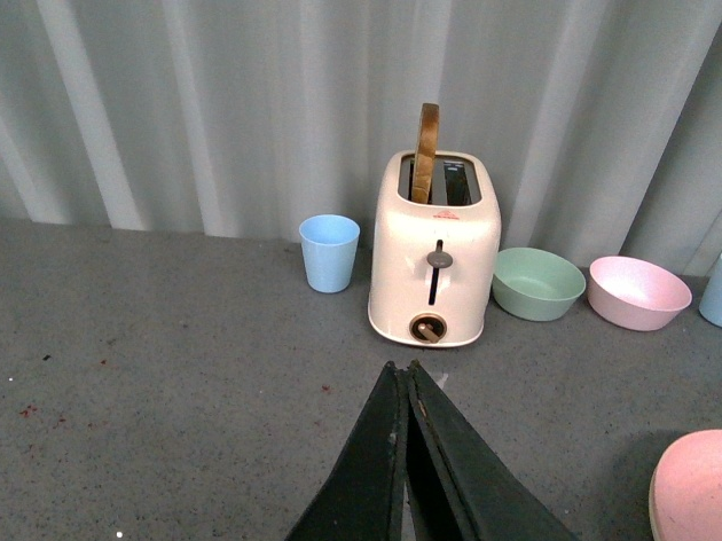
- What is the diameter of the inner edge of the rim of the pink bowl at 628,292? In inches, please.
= 4.5
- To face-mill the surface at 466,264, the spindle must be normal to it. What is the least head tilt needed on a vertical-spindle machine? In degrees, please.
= 86
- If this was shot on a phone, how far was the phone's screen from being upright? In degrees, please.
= 32
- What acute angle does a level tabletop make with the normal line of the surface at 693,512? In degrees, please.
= 75
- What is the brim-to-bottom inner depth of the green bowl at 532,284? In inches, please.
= 1.6
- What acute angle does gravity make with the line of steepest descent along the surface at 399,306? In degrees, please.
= 1
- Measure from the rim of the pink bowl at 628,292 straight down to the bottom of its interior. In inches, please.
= 1.4
